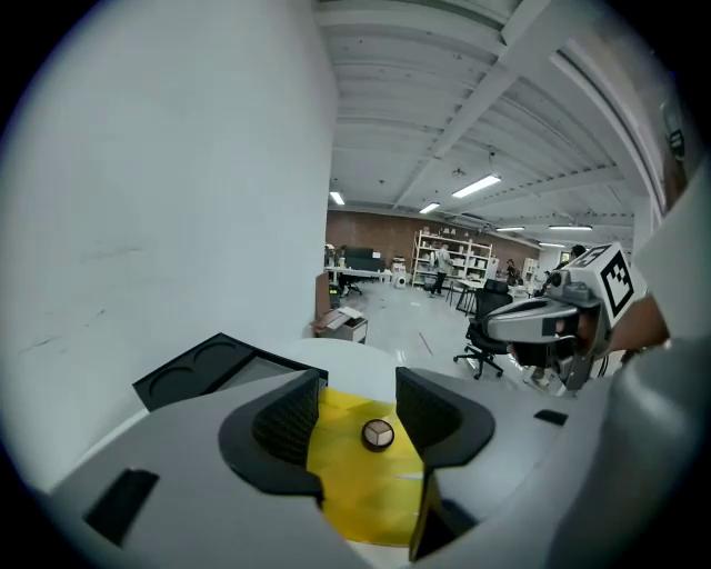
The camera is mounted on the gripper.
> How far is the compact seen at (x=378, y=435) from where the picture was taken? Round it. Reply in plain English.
The compact seen at (x=378, y=435) sits about 0.2 m away.
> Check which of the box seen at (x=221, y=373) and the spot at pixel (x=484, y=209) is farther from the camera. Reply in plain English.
The spot at pixel (x=484, y=209) is deeper.
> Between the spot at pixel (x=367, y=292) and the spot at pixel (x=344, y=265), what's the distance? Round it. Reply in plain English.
About 1.3 m apart.
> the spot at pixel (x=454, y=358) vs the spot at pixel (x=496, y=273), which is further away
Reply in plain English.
The more distant is the spot at pixel (x=496, y=273).
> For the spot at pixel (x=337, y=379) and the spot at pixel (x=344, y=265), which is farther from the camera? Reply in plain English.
It would be the spot at pixel (x=344, y=265).
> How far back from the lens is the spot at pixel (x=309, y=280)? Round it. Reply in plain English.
Looks like 1.2 m.
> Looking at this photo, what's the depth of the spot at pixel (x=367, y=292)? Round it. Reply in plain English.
That's 4.5 m.
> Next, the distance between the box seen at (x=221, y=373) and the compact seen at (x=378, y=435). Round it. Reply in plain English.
Looks like 0.3 m.
